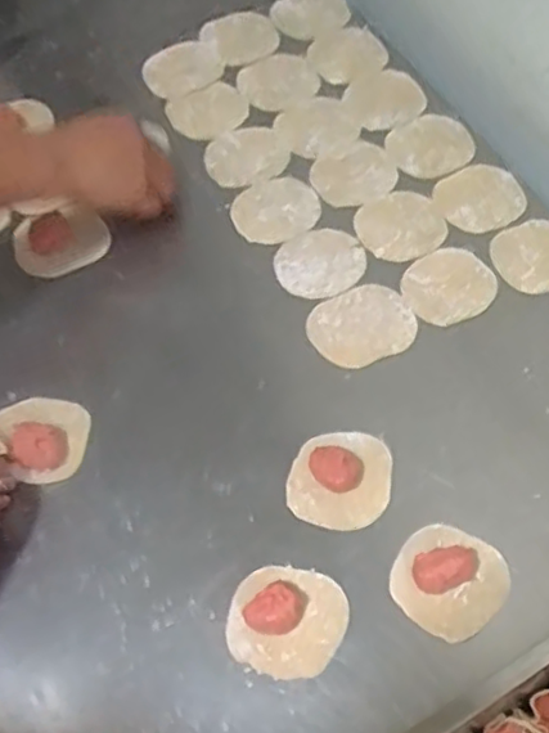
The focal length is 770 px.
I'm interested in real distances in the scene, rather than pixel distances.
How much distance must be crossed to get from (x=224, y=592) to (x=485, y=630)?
18.5cm

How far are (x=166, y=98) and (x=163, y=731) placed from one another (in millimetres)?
595

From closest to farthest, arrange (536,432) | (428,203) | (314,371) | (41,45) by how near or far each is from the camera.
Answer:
(536,432), (314,371), (428,203), (41,45)

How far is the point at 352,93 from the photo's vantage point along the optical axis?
80.3cm

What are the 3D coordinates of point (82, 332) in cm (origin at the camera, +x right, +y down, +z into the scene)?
(-15.7, -2.3, 71.0)

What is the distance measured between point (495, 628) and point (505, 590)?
29 mm

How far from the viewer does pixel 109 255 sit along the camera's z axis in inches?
29.38

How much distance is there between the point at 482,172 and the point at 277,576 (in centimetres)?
42.1

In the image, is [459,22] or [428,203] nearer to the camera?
[428,203]

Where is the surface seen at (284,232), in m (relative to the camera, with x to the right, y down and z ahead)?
(0.014, -0.115, 0.720)

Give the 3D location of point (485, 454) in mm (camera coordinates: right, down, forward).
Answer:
(158, 66, 555)

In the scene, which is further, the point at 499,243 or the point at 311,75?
the point at 311,75

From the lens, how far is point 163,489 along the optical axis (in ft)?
1.945

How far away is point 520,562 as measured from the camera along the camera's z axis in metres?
0.514

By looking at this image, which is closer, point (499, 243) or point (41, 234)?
point (499, 243)

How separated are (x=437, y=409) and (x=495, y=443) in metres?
0.053

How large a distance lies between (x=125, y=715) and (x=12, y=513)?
191mm

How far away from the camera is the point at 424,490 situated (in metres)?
0.551

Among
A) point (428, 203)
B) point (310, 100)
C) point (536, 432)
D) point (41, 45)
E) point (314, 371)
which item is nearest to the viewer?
point (536, 432)

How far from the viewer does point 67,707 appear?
0.516m

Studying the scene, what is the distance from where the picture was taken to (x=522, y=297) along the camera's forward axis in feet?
2.101

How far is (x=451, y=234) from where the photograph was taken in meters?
0.689

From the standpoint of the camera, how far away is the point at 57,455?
61.5 centimetres
